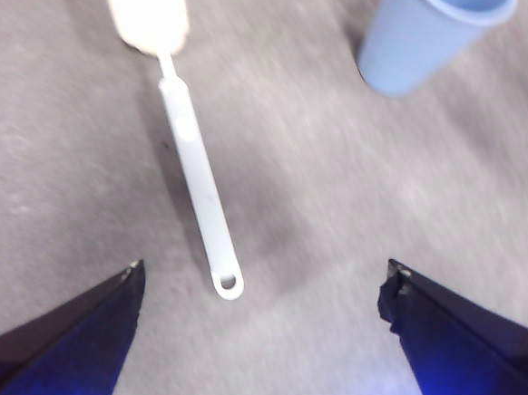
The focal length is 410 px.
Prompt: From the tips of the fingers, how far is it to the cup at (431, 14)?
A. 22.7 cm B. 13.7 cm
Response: A

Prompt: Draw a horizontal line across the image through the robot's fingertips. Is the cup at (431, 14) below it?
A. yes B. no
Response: B

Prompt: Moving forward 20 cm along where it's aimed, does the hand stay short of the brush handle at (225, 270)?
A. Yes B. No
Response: B

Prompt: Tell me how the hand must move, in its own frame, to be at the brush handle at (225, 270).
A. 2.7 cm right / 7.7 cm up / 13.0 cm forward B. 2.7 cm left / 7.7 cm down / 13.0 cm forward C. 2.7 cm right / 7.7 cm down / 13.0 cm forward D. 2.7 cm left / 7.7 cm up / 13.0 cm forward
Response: B

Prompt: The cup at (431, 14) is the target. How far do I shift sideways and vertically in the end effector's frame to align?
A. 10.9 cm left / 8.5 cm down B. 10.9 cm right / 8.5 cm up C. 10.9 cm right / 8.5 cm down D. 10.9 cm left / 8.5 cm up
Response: B

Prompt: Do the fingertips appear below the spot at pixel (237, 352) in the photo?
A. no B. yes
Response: A

